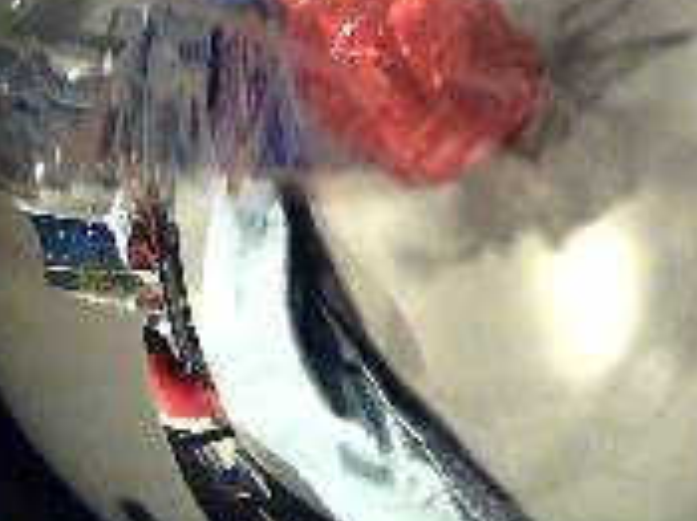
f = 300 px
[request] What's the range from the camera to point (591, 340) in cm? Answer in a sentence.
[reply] The camera is 9.1 cm from point (591, 340).
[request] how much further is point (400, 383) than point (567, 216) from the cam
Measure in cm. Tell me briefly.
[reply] 8.9 cm, approximately.
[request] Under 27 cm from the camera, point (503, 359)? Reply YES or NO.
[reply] YES
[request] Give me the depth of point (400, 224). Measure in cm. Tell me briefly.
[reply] Depth: 15.0 cm.
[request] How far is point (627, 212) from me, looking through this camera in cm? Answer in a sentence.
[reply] It's about 7.0 cm away.
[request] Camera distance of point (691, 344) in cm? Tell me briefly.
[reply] Approximately 6.4 cm.
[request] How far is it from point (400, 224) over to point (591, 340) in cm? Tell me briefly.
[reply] Straight line: 9.7 cm.
